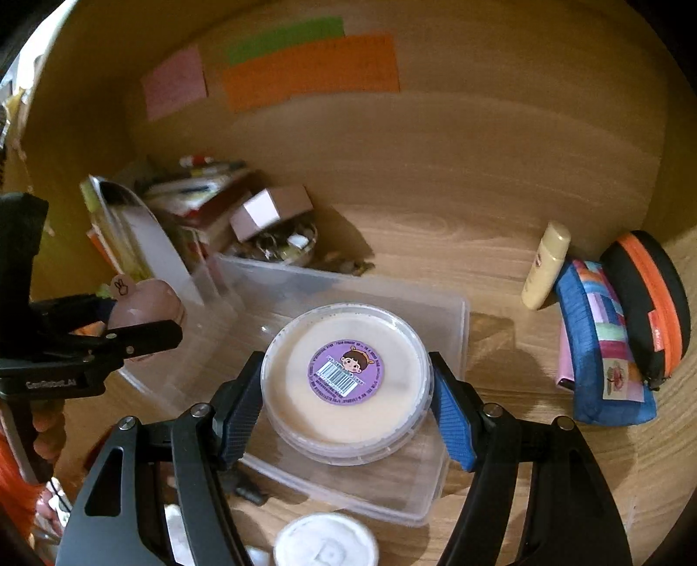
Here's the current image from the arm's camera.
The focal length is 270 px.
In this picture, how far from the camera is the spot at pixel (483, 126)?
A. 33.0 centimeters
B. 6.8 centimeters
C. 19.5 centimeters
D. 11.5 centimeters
C
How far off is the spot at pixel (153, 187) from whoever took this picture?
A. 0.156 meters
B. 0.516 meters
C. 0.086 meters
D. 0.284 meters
D
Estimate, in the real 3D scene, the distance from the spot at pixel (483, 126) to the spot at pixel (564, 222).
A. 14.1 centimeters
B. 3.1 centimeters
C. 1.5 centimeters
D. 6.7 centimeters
A
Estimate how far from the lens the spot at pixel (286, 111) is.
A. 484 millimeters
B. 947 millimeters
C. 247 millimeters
C
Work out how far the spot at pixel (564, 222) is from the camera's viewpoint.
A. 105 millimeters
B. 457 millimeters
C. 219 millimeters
C
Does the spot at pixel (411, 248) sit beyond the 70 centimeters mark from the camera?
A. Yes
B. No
B
